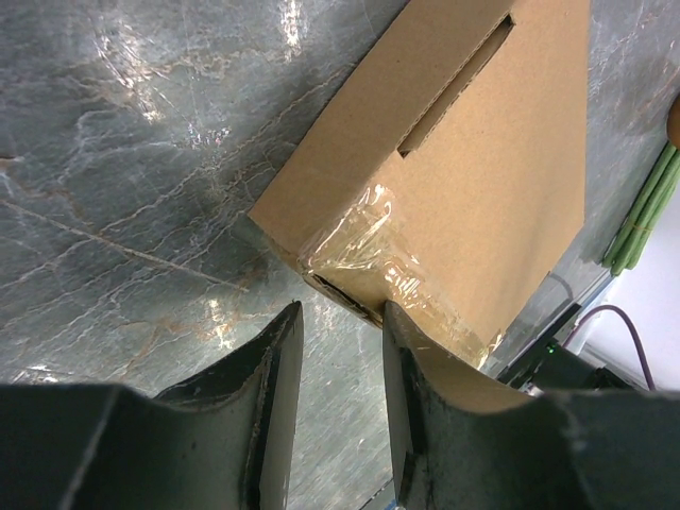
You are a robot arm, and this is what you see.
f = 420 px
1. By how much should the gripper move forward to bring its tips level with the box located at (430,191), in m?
0.021 m
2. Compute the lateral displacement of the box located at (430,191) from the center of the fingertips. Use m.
Right: 0.030 m
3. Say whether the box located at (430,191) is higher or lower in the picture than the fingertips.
Higher
